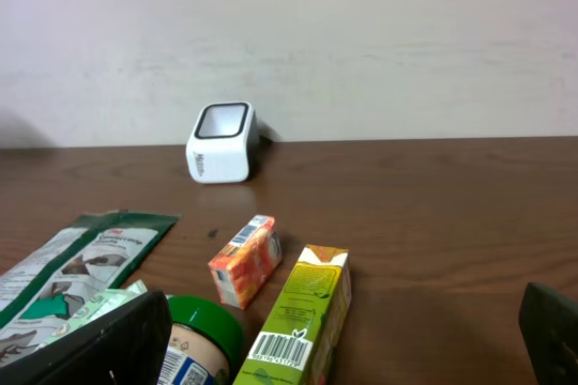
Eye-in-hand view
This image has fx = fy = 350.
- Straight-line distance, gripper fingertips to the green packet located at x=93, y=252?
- 0.374 m
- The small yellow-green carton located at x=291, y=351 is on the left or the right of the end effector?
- Left
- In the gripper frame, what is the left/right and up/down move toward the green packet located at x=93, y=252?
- Left: 0.260 m, down: 0.139 m
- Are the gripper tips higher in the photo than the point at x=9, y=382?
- Yes
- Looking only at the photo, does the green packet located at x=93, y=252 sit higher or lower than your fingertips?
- Higher
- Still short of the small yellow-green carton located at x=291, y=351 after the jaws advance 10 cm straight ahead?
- No
